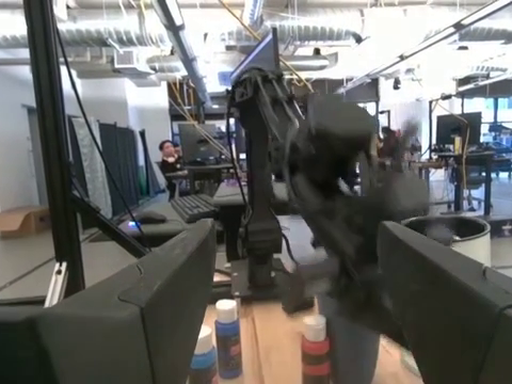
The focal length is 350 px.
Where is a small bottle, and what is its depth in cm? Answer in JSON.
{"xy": [314, 339], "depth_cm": 39.8}
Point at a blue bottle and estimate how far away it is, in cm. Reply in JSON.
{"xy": [203, 364], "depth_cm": 37.9}
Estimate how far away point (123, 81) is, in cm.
520.7
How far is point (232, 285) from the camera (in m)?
0.706
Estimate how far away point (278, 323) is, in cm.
59.4
